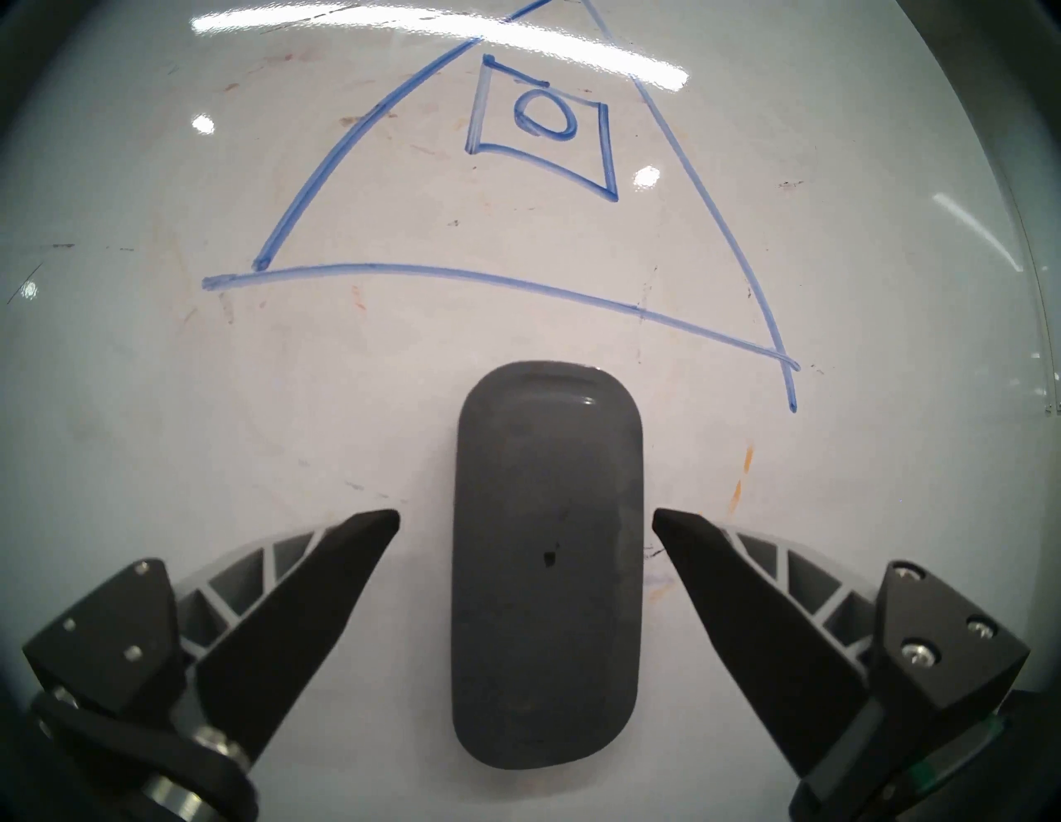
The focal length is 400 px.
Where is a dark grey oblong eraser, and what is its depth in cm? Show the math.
Pixel: (550, 463)
Endpoints: (452, 563), (642, 568)
Apparent size = √((642 - 452)² + (568 - 563)²) = 190 px
Real size ≈ 5.7 cm
Distance from the camera = focal length × real size / apparent size = 400 × 5.7 / 190 = 12.0 cm
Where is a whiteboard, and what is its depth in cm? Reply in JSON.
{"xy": [782, 249], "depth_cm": 17.9}
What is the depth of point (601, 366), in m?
0.150
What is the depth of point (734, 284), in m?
0.169
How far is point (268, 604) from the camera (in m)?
0.063
